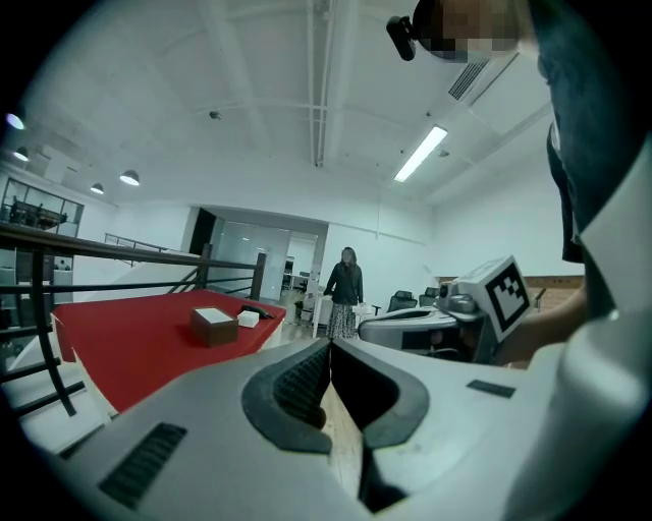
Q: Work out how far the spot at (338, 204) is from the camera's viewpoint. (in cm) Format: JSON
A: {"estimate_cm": 314.2}
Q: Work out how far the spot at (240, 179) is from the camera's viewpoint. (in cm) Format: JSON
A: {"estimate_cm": 296.9}
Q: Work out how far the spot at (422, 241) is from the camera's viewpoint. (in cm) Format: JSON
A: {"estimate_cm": 328.1}
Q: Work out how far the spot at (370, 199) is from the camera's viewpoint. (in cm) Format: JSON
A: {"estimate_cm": 322.0}
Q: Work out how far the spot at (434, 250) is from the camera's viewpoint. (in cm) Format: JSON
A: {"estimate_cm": 323.5}
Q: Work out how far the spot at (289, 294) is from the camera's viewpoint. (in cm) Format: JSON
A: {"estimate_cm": 599.8}
